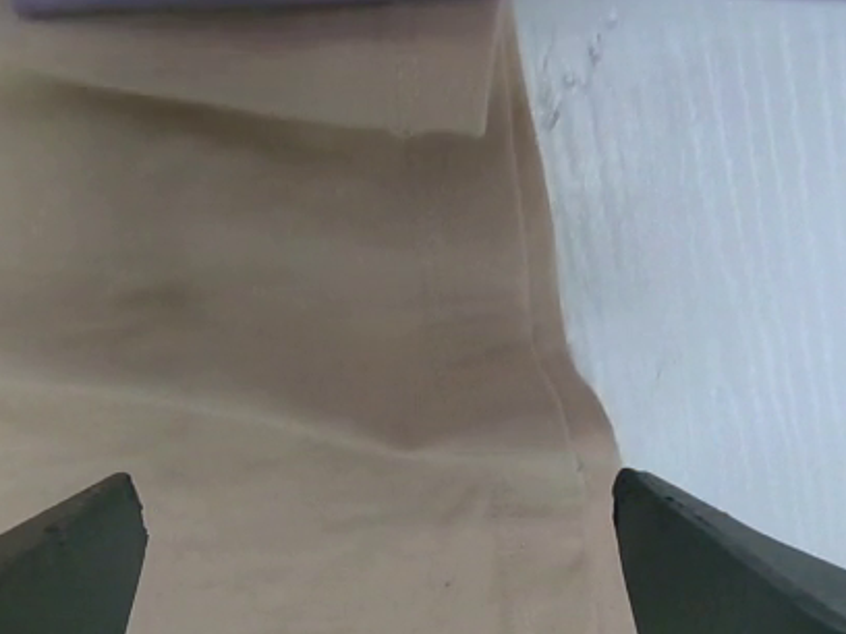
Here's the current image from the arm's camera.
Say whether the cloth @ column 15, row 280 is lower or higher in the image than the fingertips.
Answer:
Higher
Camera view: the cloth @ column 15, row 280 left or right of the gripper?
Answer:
Left
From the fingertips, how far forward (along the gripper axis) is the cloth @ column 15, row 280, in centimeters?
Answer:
5.9 centimeters
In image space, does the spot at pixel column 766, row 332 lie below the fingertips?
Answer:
No
